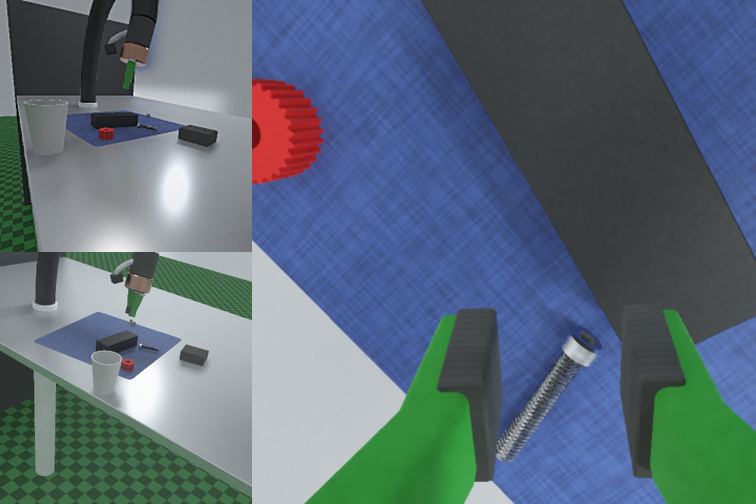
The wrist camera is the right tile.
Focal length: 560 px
Q: What lateral and vertical jog brings the TCP onto the line toward the bolt? Measure in centimeters. Number only. Positive means left and up.
A: (0.3, -8.3)
Q: Does the direction the gripper faces take it within 4.8 centimeters of the gear? Yes or no?
A: no
Q: Does the TCP fall short of the gear after 20 centimeters along its heading? Yes or no?
A: no
Q: With 4 centimeters more along my pointing direction, would I still be short of the bolt? Yes or no?
A: yes
